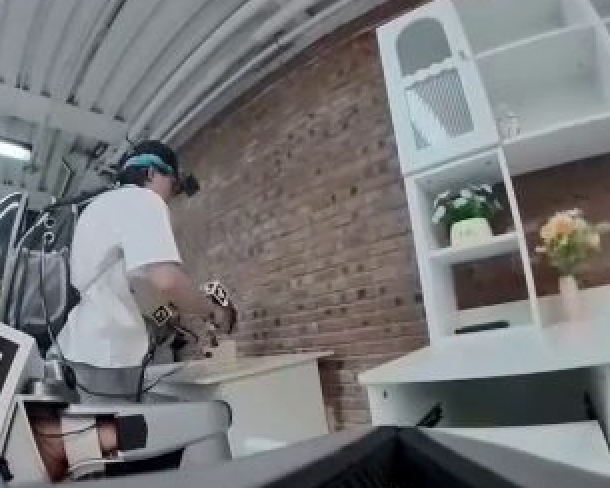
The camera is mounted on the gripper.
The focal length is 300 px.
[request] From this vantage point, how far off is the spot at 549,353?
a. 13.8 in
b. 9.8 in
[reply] a.
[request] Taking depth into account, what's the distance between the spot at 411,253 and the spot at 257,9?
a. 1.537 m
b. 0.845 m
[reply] a.
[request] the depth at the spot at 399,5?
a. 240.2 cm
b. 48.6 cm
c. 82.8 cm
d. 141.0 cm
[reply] d.
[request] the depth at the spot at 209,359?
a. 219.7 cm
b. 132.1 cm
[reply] b.
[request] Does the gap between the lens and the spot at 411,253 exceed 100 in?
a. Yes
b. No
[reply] b.
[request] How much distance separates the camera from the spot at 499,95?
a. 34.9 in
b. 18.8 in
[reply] a.
